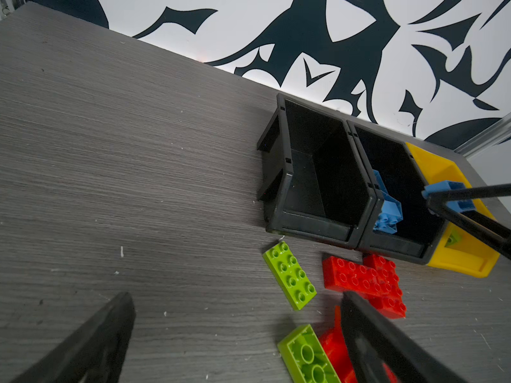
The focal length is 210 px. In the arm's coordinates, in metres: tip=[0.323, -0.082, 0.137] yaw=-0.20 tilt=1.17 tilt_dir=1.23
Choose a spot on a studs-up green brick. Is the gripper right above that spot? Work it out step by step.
Studs-up green brick: at (300, 291)
Going straight down, the gripper lands at: (185, 338)
Offset right in the picture ≈ 0.116 m
Offset up in the picture ≈ 0.041 m
Picture right, in the arm's axes = (cos(yaw), sin(yaw)) = (cos(-0.20), sin(-0.20)) = (0.980, -0.199)
Picture up, in the arm's axes = (-sin(yaw), cos(yaw)) = (0.199, 0.980)
Move = offset right × picture right + offset up × picture up = 0.116 × (0.980, -0.199) + 0.041 × (0.199, 0.980) = (0.122, 0.017) m
Goal = tip + move = (0.323, -0.082) + (0.122, 0.017) = (0.445, -0.065) m
Distance to move = √(0.122² + 0.017²) = 0.123 m
Lined up (within 0.02 m)? 0.123 ≥ 0.02, so no
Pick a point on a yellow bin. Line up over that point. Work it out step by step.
Yellow bin: at (468, 257)
Going straight down, the gripper lands at: (185, 338)
Offset right in the picture ≈ 0.405 m
Offset up in the picture ≈ 0.100 m
Picture right, in the arm's axes = (cos(yaw), sin(yaw)) = (cos(-0.20), sin(-0.20)) = (0.980, -0.199)
Picture up, in the arm's axes = (-sin(yaw), cos(yaw)) = (0.199, 0.980)
Move = offset right × picture right + offset up × picture up = 0.405 × (0.980, -0.199) + 0.100 × (0.199, 0.980) = (0.417, 0.017) m
Goal = tip + move = (0.323, -0.082) + (0.417, 0.017) = (0.740, -0.065) m
Distance to move = √(0.417² + 0.017²) = 0.417 m
Lined up before the move (within 0.02 m)? 0.417 ≥ 0.02, so no
